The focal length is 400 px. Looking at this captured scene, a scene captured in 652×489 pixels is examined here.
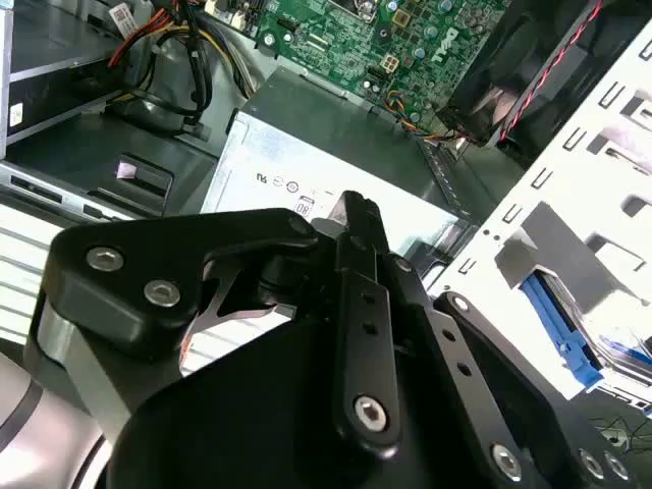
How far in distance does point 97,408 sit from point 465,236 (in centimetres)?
19.6

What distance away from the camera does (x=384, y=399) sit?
0.215 feet

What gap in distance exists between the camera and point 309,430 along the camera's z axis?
6.5cm

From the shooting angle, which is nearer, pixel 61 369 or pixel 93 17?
pixel 61 369

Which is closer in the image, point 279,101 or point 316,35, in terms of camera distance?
point 279,101

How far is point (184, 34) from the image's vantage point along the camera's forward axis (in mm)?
301

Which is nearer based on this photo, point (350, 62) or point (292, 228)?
point (292, 228)

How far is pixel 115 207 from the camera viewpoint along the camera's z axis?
0.222 m

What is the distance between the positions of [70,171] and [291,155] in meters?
0.154

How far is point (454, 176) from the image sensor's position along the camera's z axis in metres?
0.288

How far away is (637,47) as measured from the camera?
0.164 meters

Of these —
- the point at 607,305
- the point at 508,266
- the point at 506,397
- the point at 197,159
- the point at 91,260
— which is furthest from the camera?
the point at 508,266

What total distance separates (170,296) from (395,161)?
0.676ft

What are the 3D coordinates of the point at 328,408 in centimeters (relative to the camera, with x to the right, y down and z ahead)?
(0.1, 2.8, 6.8)

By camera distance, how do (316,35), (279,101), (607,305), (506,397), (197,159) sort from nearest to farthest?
(506,397) < (279,101) < (607,305) < (316,35) < (197,159)

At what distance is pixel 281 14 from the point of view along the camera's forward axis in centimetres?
29.7

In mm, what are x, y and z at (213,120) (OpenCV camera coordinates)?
(-97, -106, 350)

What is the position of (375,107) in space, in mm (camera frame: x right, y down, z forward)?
(43, -115, 342)

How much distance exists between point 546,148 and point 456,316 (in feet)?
0.395

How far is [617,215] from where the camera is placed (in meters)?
0.386

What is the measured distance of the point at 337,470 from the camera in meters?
0.061

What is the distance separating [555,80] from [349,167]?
103 mm

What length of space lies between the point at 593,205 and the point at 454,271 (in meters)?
0.247
